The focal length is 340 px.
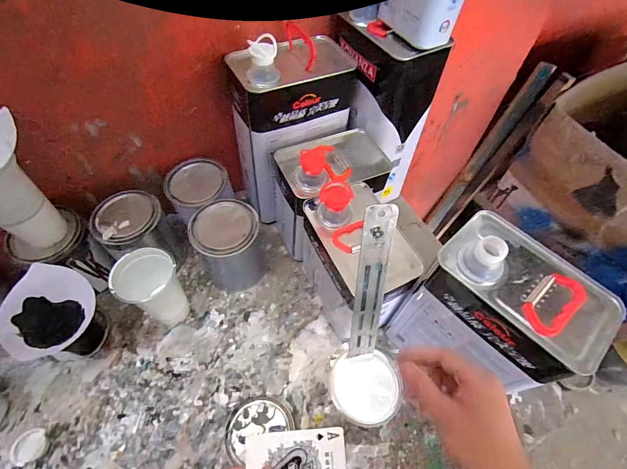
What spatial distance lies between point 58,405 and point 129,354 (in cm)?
10.7

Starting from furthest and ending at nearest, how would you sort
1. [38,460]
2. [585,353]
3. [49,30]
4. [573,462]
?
1. [573,462]
2. [38,460]
3. [49,30]
4. [585,353]

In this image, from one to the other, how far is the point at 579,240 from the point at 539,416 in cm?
38.3

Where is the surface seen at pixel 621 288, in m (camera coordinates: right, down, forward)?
(0.591, 0.104, 0.649)

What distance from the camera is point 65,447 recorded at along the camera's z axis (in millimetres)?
461

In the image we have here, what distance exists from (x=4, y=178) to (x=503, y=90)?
81.9 centimetres

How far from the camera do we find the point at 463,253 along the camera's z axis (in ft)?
1.173

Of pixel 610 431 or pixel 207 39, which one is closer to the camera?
pixel 207 39

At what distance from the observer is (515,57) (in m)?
0.619

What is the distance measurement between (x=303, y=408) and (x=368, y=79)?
0.498 meters

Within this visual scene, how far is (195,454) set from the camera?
46.0 cm

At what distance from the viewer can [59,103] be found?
42.7cm

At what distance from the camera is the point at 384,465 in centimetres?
47.1

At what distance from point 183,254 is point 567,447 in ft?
4.695

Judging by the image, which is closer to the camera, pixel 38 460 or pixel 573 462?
pixel 38 460

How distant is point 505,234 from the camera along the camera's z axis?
0.379 meters

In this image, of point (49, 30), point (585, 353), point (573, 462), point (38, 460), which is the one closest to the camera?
point (585, 353)

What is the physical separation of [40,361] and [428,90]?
0.726 m

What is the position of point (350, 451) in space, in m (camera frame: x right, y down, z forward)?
(0.051, 0.304, 0.472)

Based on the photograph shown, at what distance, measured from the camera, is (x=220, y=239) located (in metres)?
0.508

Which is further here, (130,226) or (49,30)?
(130,226)

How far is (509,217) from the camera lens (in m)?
0.850

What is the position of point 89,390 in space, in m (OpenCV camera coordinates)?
(-0.332, 0.231, 0.500)
